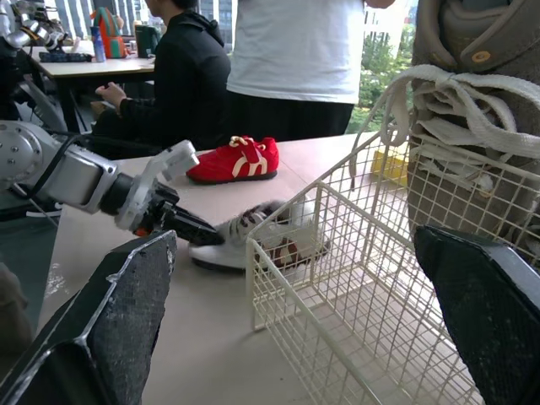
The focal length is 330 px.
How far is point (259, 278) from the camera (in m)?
0.29
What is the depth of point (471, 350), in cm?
7.5
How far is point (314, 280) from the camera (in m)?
0.37
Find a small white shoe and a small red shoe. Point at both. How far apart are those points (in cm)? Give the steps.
Small white shoe: pixel (291, 240), depth ≈ 32.3 cm
Small red shoe: pixel (246, 159), depth ≈ 56.2 cm
Difference in the image plane ≈ 12.6 cm
Depth difference = 56.2 − 32.3 = 23.9 cm
Distance = √(difference in the image plane² + depth difference²) = √(12.6² + 23.9²) = 27.0 cm
